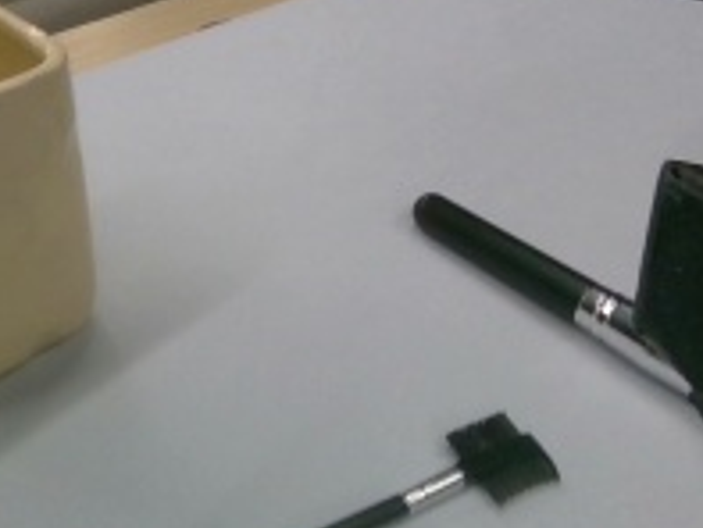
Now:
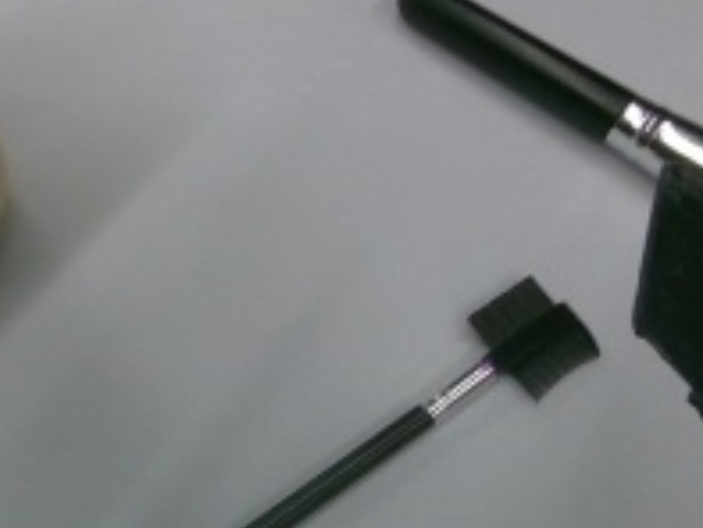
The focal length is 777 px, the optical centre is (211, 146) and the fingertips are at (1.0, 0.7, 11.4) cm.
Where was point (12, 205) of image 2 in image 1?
[94, 320]
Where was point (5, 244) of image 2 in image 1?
[83, 349]
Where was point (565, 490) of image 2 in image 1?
out of view
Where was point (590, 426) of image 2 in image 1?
out of view
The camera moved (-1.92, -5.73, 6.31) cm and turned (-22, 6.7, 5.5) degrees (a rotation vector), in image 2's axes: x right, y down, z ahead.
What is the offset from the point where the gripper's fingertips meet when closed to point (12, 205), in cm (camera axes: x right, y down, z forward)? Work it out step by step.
Same point in image 1: (94, 320)
Lens distortion: small
Without the rotation = (94, 320) rotated by (22, -6.7, -5.5) degrees = (3, 33)
Shift in y = 33 - 205 = -172 px
Pixels from centre = 33 - 146 = -113 px
Depth = (focal length * move down - pixels from centre * move ahead) / shift = (777 * (-5.73) - (-113) * 6.31) / (-172) = (-4452.21 - (-713.03)) / (-172) = -3739.18 / (-172) = 21.7 cm
Right of the camera = (x - centre x) * depth / focal length = (12 - 211) * 21.7 / 777 = -5.6 cm
Down from the camera = (y - centre y) * depth / focal length = (205 - 146) * 21.7 / 777 = 1.6 cm
From the fingertips = (right, down, depth) - fingertips = (-5.6, 1.6, 21.7) - (1.0, 0.7, 11.4) = (-6.6, 0.9, 10.3) cm
Is that point where the fingertips would close? no
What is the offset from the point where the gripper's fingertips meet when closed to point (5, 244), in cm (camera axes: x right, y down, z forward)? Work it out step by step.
Same point in image 1: (83, 349)
Lens distortion: small
Without the rotation = (83, 349) rotated by (22, -6.7, -5.5) degrees = (-3, 63)
Shift in y = 63 - 244 = -181 px
Pixels from centre = 63 - 146 = -83 px
Depth = (focal length * move down - pixels from centre * move ahead) / shift = (777 * (-5.73) - (-83) * 6.31) / (-181) = (-4452.21 - (-523.73)) / (-181) = -3928.48 / (-181) = 21.7 cm
Right of the camera = (x - centre x) * depth / focal length = (5 - 211) * 21.7 / 777 = -5.8 cm
Down from the camera = (y - centre y) * depth / focal length = (244 - 146) * 21.7 / 777 = 2.7 cm
From the fingertips = (right, down, depth) - fingertips = (-5.8, 2.7, 21.7) - (1.0, 0.7, 11.4) = (-6.8, 2.0, 10.3) cm
Is that point where the fingertips would close? no
